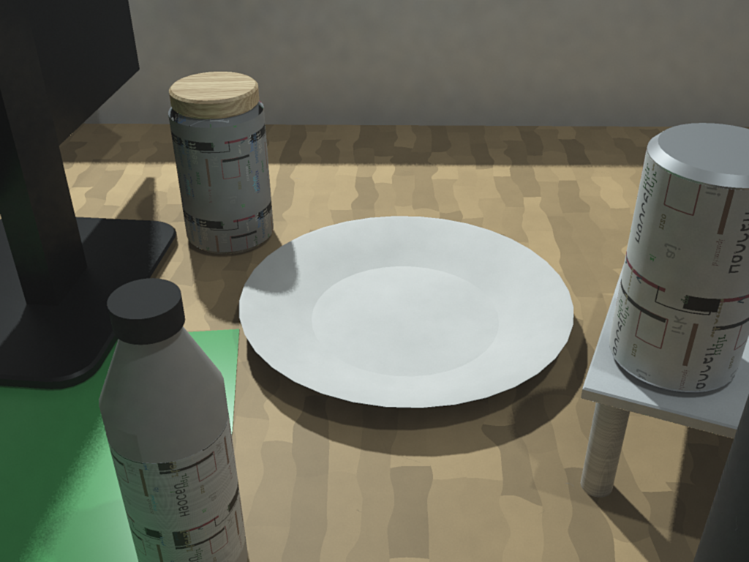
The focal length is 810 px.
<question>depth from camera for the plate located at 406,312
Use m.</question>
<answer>The z-distance from the camera to the plate located at 406,312 is 0.611 m.</answer>
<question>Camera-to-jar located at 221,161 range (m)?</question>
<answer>The distance between the camera and the jar located at 221,161 comes out to 0.636 m.</answer>
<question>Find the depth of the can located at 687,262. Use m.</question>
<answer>The can located at 687,262 sits 0.368 m from the camera.</answer>
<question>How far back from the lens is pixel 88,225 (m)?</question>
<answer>The camera is separated from pixel 88,225 by 0.710 m.</answer>
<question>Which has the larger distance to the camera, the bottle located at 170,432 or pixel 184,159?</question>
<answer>Of the pair the bottle located at 170,432 and pixel 184,159, the one farther out is pixel 184,159.</answer>
